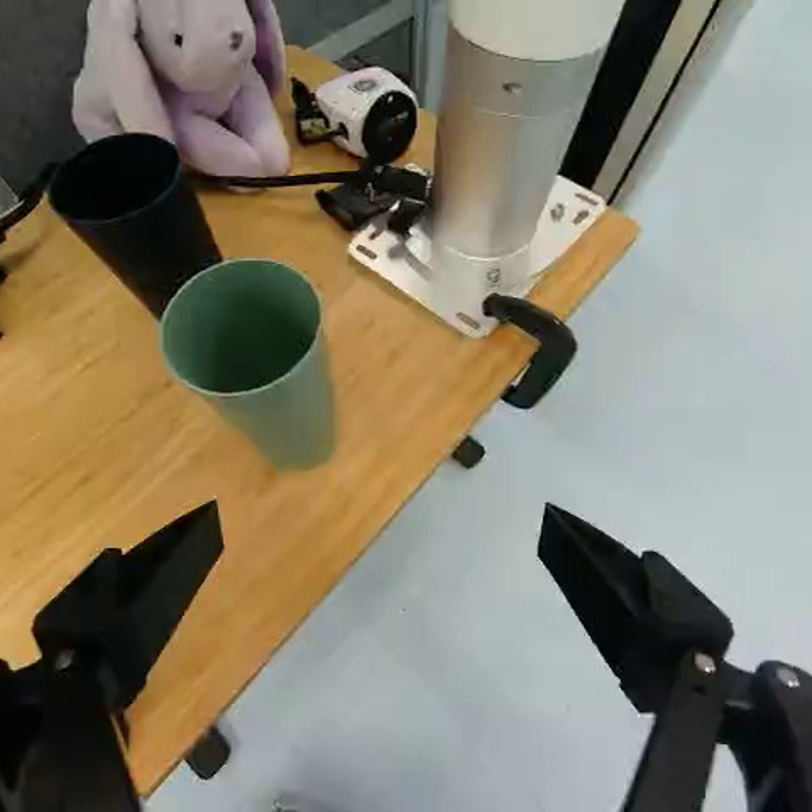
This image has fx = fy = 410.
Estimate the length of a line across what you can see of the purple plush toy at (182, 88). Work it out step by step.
Real size ≈ 25.5 cm
Endpoints: (73, 88), (285, 88)
Size in pixels = 285 − 73 = 212 px
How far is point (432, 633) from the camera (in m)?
0.923
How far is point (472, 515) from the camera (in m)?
1.029
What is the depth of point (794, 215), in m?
1.453
